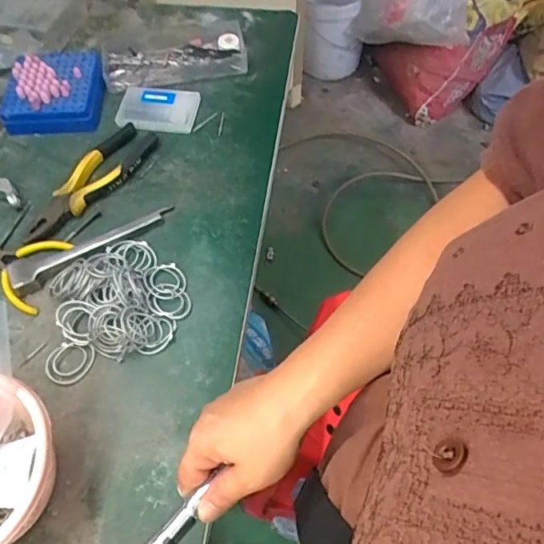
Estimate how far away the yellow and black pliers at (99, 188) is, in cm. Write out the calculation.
Edge pixels: (24, 239), (158, 138)
Physical size parallel to the image plane ≈ 19.8 cm
Size in pixels = sqrt((158 - 24)^2 + (239 - 138)^2) = 168 px
Focal length ≈ 520 px
Distance = focal length * physical size / size in pixels = 520 * 19.8 / 168 = 61.3 cm
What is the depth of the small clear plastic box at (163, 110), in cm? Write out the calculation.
Edge pixels: (119, 106), (197, 113)
Physical size parallel to the image plane ≈ 10.2 cm
Size in pixels = sqrt((197 - 119)^2 + (113 - 106)^2) = 78 px
Distance = focal length * physical size / size in pixels = 520 * 10.2 / 78 = 68.0 cm
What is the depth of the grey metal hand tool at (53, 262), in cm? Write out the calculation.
Edge pixels: (5, 270), (173, 210)
Physical size parallel to the image plane ≈ 19.6 cm
Size in pixels = sqrt((173 - 5)^2 + (270 - 210)^2) = 178 px
Distance = focal length * physical size / size in pixels = 520 * 19.6 / 178 = 57.3 cm
